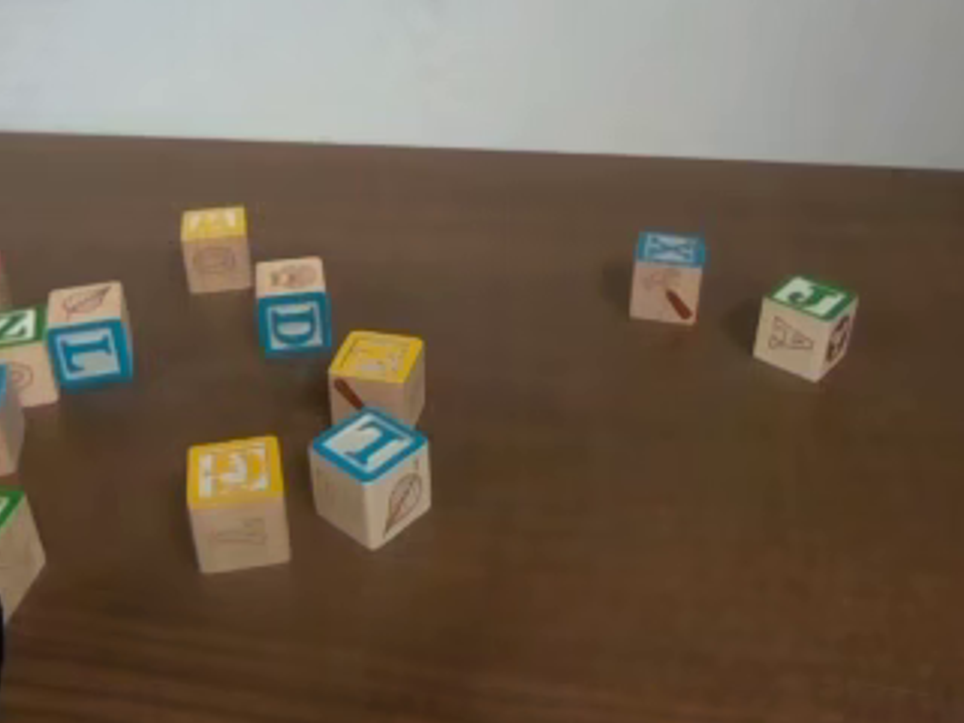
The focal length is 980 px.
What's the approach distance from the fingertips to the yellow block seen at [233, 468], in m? The gripper's remaining advance to be level with the yellow block seen at [233, 468] is 0.199m.
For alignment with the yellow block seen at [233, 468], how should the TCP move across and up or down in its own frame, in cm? To center the yellow block seen at [233, 468] on the tool axis, the gripper moves 7.4cm to the left and 13.1cm down.
